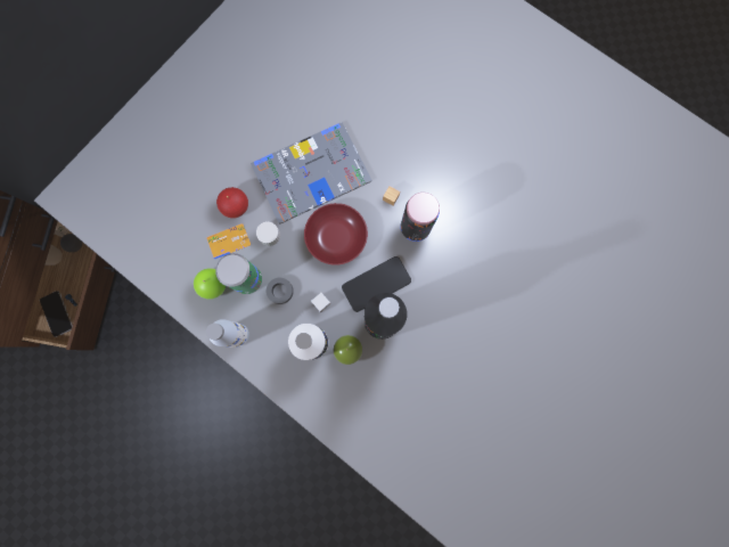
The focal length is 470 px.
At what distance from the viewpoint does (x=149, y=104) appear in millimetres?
1099

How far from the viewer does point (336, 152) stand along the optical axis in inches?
42.02

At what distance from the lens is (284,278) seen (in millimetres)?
1008

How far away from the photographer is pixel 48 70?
0.886m

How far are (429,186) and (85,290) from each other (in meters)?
1.164

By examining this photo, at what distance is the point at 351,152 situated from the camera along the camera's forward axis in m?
1.067

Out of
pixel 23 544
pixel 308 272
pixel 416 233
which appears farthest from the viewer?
pixel 23 544

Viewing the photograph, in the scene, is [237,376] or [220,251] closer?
[220,251]

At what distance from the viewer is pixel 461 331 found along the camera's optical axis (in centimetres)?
100.7

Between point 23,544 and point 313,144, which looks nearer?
point 313,144

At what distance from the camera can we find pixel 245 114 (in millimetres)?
1094

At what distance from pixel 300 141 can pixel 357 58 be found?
0.830ft

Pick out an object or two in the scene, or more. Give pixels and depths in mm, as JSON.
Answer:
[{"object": "jar", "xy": [419, 217], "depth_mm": 905}, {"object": "bowl", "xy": [335, 234], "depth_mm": 1040}, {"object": "bottle", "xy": [227, 333], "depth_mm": 876}, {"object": "can", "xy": [238, 274], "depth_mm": 905}]

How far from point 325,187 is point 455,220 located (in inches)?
11.83

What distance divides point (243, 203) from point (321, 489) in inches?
40.37

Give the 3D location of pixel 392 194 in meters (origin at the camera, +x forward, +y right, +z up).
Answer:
(1.031, 0.061, 0.174)

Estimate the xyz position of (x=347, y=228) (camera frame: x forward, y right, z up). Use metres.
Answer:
(1.043, -0.037, 0.100)

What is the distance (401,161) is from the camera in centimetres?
107.4
